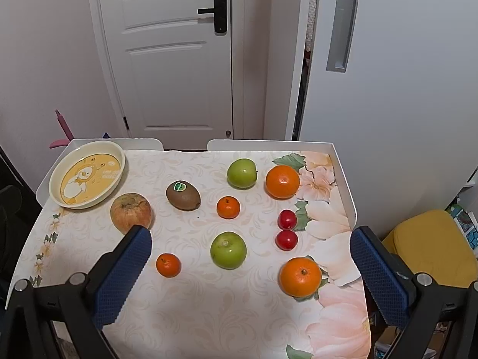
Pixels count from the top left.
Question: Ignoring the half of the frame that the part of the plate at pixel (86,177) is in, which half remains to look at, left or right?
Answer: right

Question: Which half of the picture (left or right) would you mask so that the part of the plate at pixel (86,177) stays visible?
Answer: right

